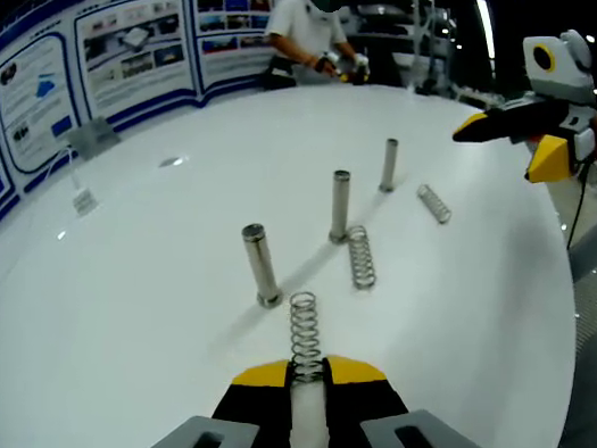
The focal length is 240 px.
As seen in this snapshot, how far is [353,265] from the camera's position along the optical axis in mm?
164

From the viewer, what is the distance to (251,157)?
35.1cm

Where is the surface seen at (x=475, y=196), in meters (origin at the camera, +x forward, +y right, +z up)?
(0.246, 0.225, 0.041)

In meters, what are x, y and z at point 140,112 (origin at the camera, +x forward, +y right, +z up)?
(1.540, -1.307, 0.971)

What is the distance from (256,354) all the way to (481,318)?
15.3 cm

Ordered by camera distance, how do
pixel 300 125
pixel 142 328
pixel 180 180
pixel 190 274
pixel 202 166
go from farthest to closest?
1. pixel 300 125
2. pixel 202 166
3. pixel 180 180
4. pixel 190 274
5. pixel 142 328

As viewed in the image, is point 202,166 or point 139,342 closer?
point 139,342

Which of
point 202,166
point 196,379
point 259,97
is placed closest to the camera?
point 196,379

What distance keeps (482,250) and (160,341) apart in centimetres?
27.0

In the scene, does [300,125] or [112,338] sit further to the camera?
[300,125]

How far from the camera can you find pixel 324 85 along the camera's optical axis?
1.27 metres

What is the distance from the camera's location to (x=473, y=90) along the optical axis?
144.32 inches

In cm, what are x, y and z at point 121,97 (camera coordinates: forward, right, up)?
(133.8, -140.3, 105.8)

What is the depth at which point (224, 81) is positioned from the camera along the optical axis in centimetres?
197.9

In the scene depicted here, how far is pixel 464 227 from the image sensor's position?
7.84 inches

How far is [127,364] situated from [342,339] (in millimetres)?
143

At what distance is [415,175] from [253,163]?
223mm

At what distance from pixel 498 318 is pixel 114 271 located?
1.078 feet

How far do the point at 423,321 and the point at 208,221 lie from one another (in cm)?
20.6

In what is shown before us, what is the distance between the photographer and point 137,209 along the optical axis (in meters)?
0.26

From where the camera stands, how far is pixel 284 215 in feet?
0.74

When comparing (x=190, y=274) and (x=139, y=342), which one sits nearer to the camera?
(x=139, y=342)

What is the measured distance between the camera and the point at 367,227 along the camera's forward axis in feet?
0.67
